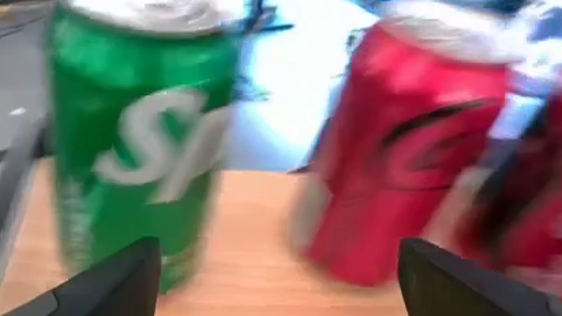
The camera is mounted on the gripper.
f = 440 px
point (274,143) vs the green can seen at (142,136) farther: Point (274,143)
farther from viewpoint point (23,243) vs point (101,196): Point (23,243)
